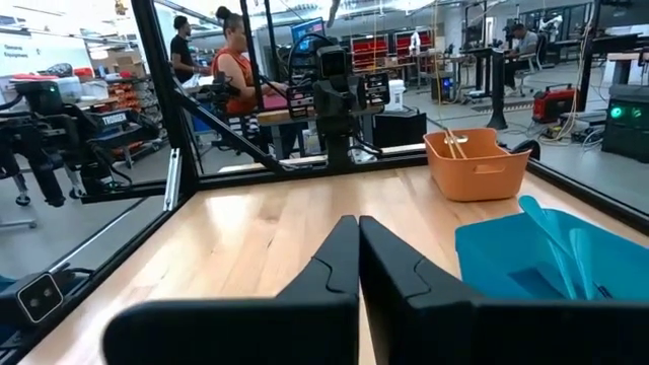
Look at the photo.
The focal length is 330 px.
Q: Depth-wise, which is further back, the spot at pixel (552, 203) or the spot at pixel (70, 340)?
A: the spot at pixel (552, 203)
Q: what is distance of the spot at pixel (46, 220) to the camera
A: approximately 3.11 metres
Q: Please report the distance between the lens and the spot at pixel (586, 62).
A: approximately 3.46 metres
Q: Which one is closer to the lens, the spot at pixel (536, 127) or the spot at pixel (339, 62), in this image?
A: the spot at pixel (339, 62)
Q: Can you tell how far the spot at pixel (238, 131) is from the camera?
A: approximately 2.15 metres
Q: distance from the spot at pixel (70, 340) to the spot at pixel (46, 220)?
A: approximately 3.64 metres
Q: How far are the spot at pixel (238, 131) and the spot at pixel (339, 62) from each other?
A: approximately 1.67 metres
